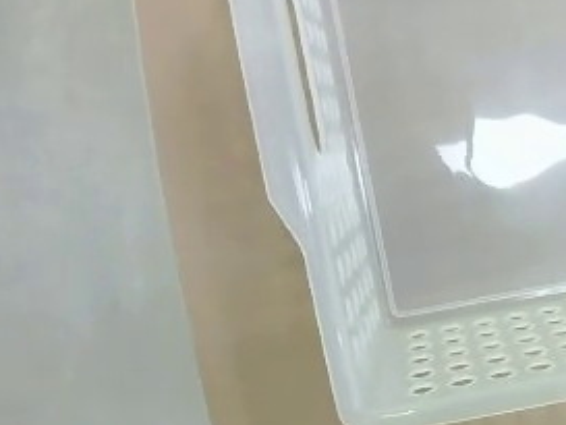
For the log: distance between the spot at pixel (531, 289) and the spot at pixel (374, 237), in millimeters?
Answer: 61
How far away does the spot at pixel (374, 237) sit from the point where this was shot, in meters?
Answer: 0.270
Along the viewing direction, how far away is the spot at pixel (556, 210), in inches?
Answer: 10.2
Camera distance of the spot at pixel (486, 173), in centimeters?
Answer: 26.2
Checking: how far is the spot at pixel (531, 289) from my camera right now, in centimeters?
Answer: 26.4
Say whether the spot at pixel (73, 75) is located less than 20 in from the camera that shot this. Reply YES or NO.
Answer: NO
